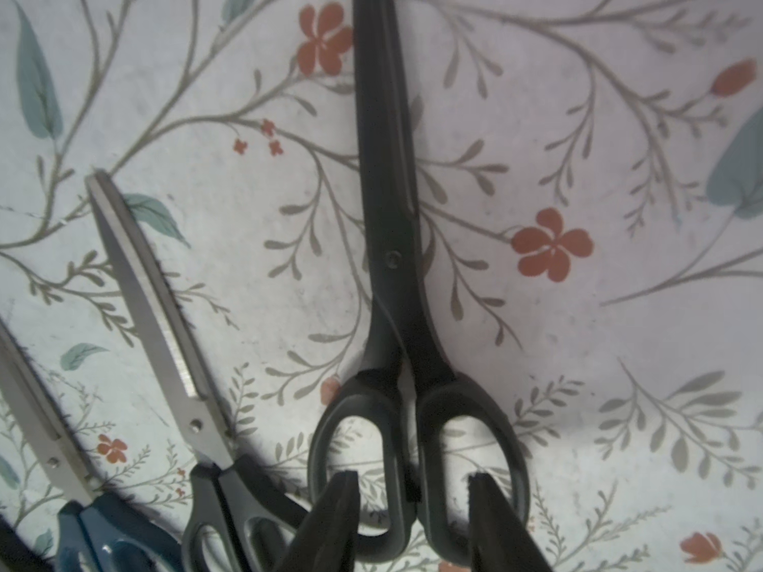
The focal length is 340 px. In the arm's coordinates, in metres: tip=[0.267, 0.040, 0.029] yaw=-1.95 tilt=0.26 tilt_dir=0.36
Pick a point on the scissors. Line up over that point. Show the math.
Scissors: pixel (106, 536)
Where the gripper would land: (420, 453)
Error right in the picture ≈ -0.129 m
Error up in the picture ≈ -0.052 m
Picture right, in the arm's axes = (cos(yaw), sin(yaw)) = (cos(-1.95), sin(-1.95)) = (-0.370, -0.929)
Picture up, in the arm's axes = (-sin(yaw), cos(yaw)) = (0.929, -0.370)
Move = error right × picture right + error up × picture up = -0.129 × (-0.370, -0.929) + (-0.052) × (0.929, -0.370) = (-0.001, 0.139) m
Goal = tip + move = (0.267, 0.040) + (-0.001, 0.139) = (0.266, 0.179) m
Distance to move = √((-0.001)² + 0.139²) = 0.139 m
Lined up before the move (within 0.02 m)? 0.139 ≥ 0.02, so no
